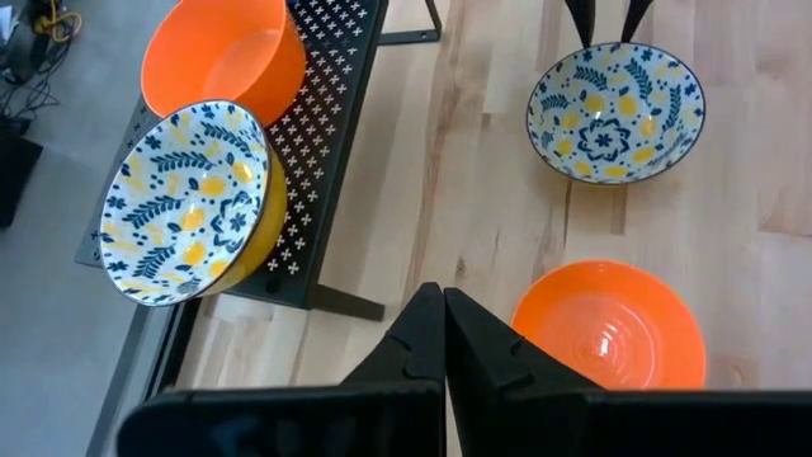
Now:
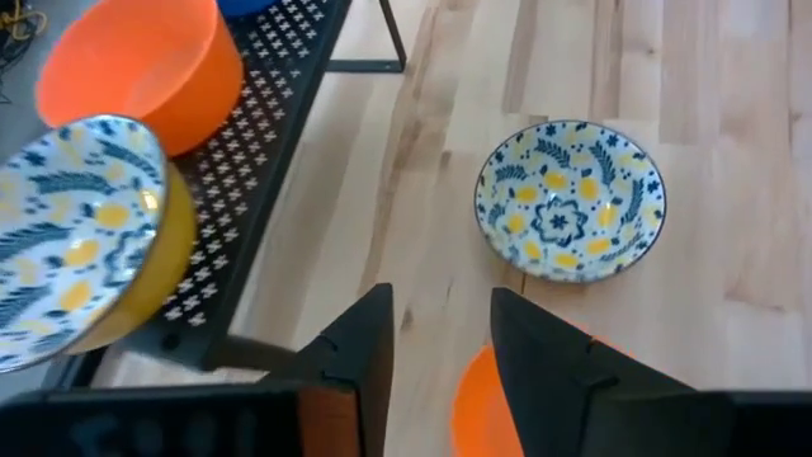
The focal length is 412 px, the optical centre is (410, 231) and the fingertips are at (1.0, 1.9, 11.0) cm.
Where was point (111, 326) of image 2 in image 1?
[231, 276]
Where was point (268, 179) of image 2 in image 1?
[338, 147]
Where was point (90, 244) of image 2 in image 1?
[198, 211]
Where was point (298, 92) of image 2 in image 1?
[357, 67]
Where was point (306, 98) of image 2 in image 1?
[364, 72]
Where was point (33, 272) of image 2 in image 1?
[161, 235]
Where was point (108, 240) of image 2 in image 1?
[211, 207]
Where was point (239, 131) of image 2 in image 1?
[308, 106]
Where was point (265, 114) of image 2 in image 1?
[329, 90]
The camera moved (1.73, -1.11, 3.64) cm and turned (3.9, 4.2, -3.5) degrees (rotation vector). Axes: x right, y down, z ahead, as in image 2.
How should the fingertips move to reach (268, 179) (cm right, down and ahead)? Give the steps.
In image 1: (338, 147)
Lens distortion: small
With the camera's turn undone = (338, 147) rotated by (-3.9, -4.2, 3.5) degrees = (312, 170)
Shift in x = 312 - 268 = 44 px
Pixels from centre = 312 - 410 = -98 px
Depth = (focal length · move right - pixels from centre · move ahead) / shift = (412 · 1.73 - (-98) · 3.64) / 44 = (712.76 - (-356.72)) / 44 = 1069.48 / 44 = 24.3 cm
Right of the camera = (x - centre x) · depth / focal length = (268 - 410) · 24.3 / 412 = -8.4 cm
Down from the camera = (y - centre y) · depth / focal length = (179 - 231) · 24.3 / 412 = -3.1 cm
Offset = (right, down, depth) - fingertips = (-8.4, -3.1, 24.3) - (1.0, 1.9, 11.0) = (-9.4, -5.0, 13.3) cm
Would closing now pinch that exact spot? no
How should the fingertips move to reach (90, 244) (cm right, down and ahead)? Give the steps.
In image 1: (198, 211)
Lens distortion: small
With the camera's turn undone = (198, 211) rotated by (-3.9, -4.2, 3.5) degrees = (160, 224)
Shift in x = 160 - 90 = 70 px
Pixels from centre = 160 - 410 = -250 px
Depth = (focal length · move right - pixels from centre · move ahead) / shift = (412 · 1.73 - (-250) · 3.64) / 70 = (712.76 - (-910)) / 70 = 1622.76 / 70 = 23.2 cm
Right of the camera ≈ -18.3 cm
Down from the camera ≈ 0.7 cm
Offset = (right, down, depth) - fingertips = (-18.3, 0.7, 23.2) - (1.0, 1.9, 11.0) = (-19.3, -1.2, 12.2) cm
Would closing now pinch that exact spot? no
